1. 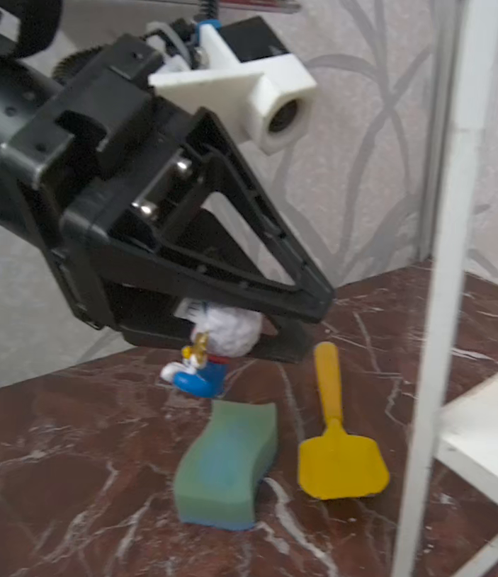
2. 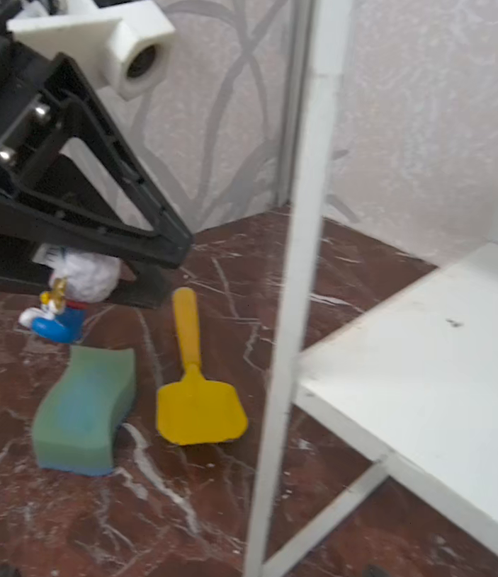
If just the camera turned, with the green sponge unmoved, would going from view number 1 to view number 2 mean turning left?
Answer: no
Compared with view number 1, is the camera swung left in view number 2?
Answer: no
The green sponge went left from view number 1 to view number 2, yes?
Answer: yes
